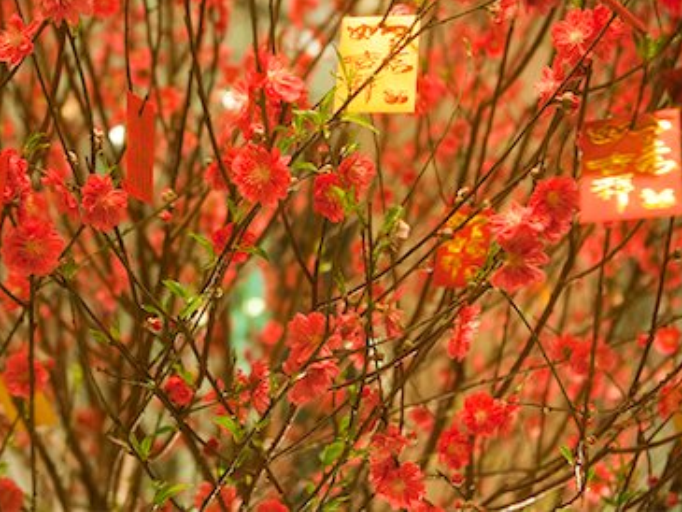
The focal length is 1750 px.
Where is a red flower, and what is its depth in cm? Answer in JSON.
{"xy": [555, 206], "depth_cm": 125.9}
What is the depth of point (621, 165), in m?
1.27
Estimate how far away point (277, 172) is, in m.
1.27
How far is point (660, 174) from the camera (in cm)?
126.2
